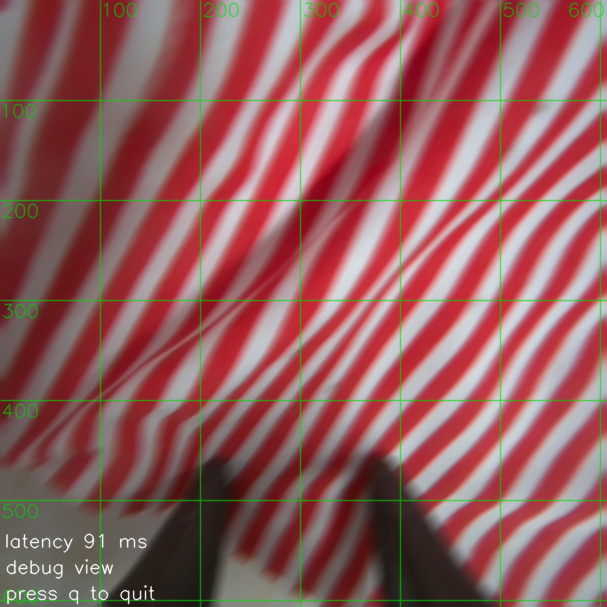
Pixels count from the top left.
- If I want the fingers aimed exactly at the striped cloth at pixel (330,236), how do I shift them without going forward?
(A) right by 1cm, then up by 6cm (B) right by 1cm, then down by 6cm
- A
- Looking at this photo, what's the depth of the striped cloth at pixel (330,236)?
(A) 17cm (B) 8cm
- B
